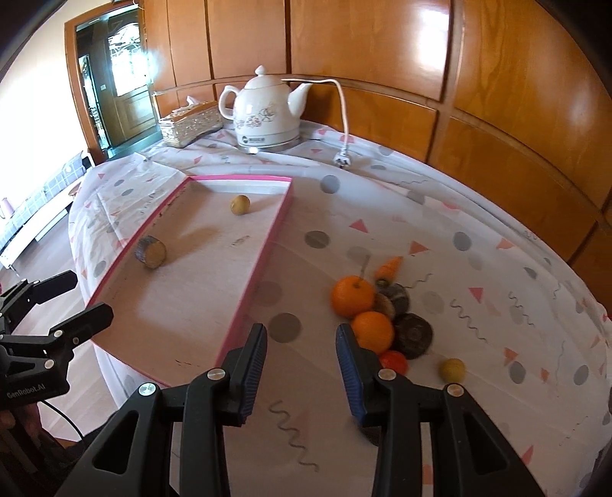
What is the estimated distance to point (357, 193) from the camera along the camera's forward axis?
1.112 feet

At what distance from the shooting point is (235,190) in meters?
0.35

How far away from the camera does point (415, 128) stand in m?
0.36

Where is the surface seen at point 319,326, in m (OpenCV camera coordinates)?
(0.018, 0.056, 0.217)

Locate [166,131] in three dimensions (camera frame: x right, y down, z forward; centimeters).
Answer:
(-39.8, -40.1, 52.9)

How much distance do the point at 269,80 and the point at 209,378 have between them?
1.731 feet

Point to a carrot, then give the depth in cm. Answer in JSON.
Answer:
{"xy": [390, 267], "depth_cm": 25.0}

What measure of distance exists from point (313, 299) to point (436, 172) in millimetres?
354

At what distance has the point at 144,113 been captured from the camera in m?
2.77

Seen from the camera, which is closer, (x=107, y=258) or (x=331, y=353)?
(x=331, y=353)

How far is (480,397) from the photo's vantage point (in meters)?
0.16

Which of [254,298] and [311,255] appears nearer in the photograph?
[254,298]

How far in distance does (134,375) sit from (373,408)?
9.14 inches

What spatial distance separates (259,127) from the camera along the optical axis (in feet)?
1.38

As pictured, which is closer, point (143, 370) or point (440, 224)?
point (143, 370)

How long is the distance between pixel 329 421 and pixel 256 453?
65 mm

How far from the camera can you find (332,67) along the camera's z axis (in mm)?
373

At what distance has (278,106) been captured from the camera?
1.296 ft
